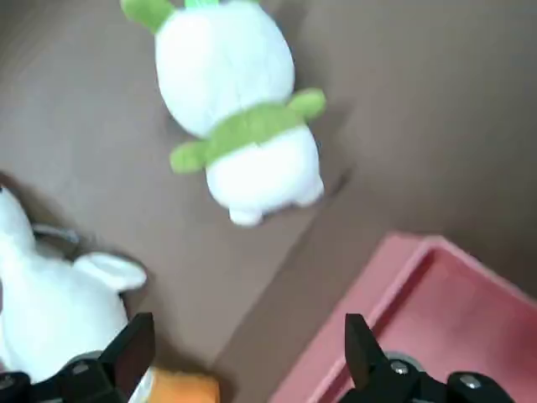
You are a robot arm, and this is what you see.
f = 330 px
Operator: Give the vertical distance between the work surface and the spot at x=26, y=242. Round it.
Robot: 4 cm.
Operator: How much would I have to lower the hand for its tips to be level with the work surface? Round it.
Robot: 22 cm.
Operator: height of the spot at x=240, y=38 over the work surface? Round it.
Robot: 9 cm.
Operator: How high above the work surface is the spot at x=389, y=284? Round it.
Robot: 11 cm.
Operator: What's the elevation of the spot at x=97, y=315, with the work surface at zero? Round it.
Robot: 6 cm.
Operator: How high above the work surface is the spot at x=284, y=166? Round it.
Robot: 9 cm.
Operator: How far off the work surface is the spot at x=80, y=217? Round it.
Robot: 0 cm.
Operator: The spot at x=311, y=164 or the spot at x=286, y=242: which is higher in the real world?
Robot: The spot at x=311, y=164.
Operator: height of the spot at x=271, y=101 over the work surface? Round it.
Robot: 8 cm.
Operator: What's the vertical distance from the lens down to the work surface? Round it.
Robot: 38 cm.
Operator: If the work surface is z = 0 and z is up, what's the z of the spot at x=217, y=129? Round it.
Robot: 9 cm.
